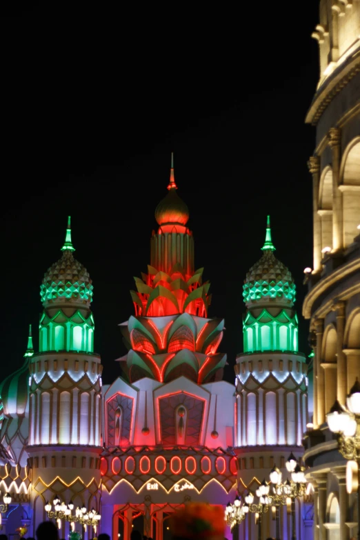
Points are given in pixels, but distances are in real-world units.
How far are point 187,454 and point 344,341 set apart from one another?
43422 mm

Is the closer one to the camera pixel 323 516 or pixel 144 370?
pixel 323 516

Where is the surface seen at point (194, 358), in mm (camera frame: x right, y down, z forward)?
(1009, 6350, 74438)

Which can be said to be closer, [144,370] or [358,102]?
[358,102]

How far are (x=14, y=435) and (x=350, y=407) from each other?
6620 cm

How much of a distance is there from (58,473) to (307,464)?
38037 millimetres

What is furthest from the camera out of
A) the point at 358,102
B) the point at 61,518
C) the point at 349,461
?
the point at 61,518

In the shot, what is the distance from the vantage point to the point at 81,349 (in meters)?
71.9

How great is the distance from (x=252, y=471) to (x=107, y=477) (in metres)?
10.1

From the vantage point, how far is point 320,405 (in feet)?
102

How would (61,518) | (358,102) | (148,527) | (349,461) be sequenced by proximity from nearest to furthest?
(349,461) → (358,102) → (61,518) → (148,527)

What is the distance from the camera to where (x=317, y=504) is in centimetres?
3134

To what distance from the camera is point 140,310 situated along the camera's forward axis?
78.2m

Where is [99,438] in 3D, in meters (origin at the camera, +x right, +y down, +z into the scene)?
(-5.48, 11.49, 71.19)

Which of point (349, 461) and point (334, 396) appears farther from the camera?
point (334, 396)

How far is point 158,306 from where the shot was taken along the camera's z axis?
7688 cm

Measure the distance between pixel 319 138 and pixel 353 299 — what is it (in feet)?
21.1

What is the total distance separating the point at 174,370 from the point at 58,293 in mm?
9818

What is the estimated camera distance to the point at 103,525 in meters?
70.9

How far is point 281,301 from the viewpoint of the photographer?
72.1 m

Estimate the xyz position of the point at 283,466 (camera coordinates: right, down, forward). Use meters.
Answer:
(6.76, 12.89, 68.38)

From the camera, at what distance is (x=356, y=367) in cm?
2852

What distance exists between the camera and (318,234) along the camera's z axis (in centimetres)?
3269
